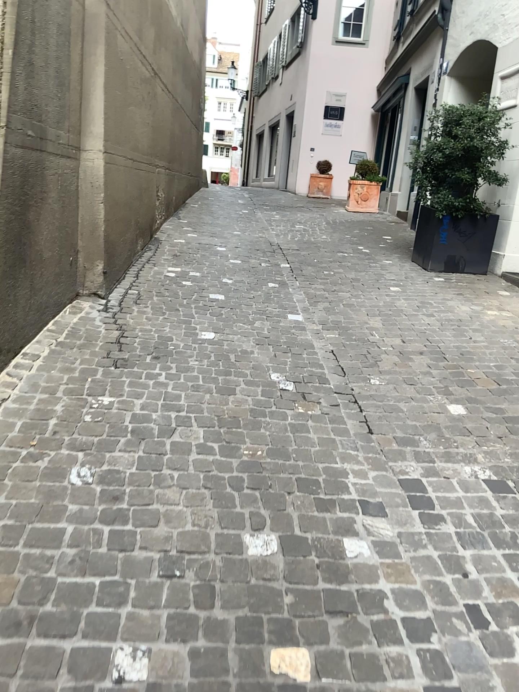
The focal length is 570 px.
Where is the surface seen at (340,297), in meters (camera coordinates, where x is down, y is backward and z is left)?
(-0.34, -4.74, -0.68)

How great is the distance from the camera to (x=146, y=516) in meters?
1.94

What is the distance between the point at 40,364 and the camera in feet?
9.54

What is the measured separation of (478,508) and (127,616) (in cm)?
136

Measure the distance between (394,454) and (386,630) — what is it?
975mm

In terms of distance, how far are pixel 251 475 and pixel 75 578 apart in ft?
2.60

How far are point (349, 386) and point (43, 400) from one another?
1571mm

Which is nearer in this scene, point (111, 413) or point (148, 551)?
point (148, 551)

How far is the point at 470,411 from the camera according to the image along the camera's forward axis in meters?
2.95

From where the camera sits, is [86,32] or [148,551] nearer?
[148,551]

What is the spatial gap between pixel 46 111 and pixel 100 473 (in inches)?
79.1

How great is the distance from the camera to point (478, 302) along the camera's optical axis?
4785 millimetres

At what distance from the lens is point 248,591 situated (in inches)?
66.9

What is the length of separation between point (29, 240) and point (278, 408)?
154cm

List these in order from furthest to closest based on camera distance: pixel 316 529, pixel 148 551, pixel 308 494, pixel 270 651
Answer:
1. pixel 308 494
2. pixel 316 529
3. pixel 148 551
4. pixel 270 651

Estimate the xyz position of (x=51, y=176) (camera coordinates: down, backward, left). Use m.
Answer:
(-0.90, -3.19, 1.15)

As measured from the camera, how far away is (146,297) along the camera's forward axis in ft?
13.9

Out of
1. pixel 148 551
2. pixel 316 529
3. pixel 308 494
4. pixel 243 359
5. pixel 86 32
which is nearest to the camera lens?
pixel 148 551

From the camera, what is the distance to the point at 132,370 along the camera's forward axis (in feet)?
9.84

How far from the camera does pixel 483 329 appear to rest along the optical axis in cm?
412

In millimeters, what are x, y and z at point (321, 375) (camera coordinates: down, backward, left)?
(212, -3256, -358)

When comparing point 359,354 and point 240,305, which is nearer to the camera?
point 359,354

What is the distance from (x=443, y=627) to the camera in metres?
1.68
